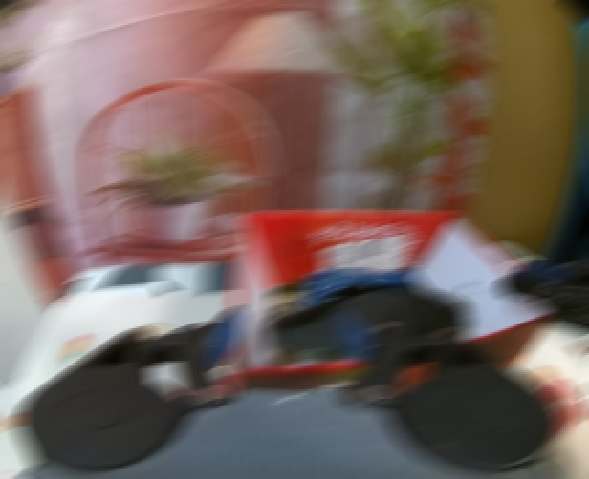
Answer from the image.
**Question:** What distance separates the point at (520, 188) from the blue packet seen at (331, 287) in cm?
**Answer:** about 58.4 centimeters

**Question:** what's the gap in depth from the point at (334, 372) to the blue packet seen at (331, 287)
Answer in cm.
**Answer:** about 16.7 centimeters

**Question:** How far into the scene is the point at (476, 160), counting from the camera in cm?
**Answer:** about 52.4 centimeters

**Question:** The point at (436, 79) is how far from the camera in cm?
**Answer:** about 42.8 centimeters

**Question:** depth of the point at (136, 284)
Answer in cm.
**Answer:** about 39.7 centimeters

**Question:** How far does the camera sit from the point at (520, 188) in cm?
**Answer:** about 48.8 centimeters

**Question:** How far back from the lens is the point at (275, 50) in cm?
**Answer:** about 38.7 centimeters

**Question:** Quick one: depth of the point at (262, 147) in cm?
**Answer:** about 48.1 centimeters

